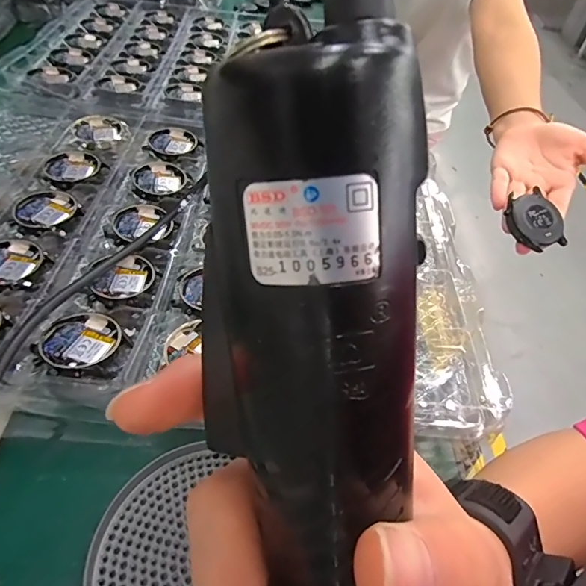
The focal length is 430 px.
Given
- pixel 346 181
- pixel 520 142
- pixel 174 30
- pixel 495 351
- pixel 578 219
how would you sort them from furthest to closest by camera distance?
pixel 578 219, pixel 495 351, pixel 174 30, pixel 520 142, pixel 346 181

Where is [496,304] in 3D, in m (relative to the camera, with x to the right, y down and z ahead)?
(0.650, 0.039, 1.356)

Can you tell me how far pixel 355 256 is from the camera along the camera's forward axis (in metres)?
0.07

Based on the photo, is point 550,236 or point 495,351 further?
point 495,351

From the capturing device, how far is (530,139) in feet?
1.34

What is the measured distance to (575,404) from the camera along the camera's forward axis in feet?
3.83

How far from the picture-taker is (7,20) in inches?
26.62

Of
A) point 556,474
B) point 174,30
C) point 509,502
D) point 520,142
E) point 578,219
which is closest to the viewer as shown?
point 509,502

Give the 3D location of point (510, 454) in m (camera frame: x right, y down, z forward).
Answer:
(0.140, 0.104, 0.273)

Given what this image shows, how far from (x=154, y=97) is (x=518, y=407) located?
1205 mm

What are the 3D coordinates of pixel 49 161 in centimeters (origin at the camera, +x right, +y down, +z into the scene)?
(-20.9, -11.3, 37.8)

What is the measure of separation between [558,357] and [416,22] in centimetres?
103.1

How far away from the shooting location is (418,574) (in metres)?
0.07

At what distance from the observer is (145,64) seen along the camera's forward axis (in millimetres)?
524

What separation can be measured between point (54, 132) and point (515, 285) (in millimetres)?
1396

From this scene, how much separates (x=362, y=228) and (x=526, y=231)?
32.1 cm

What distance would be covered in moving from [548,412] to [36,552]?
128.6cm

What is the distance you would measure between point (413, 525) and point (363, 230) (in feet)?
0.20

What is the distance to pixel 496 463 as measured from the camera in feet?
0.90

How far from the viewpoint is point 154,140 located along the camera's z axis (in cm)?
41.6

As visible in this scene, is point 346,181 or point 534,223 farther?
point 534,223

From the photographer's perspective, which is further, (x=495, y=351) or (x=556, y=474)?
(x=495, y=351)

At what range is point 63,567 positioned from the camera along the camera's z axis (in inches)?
8.85
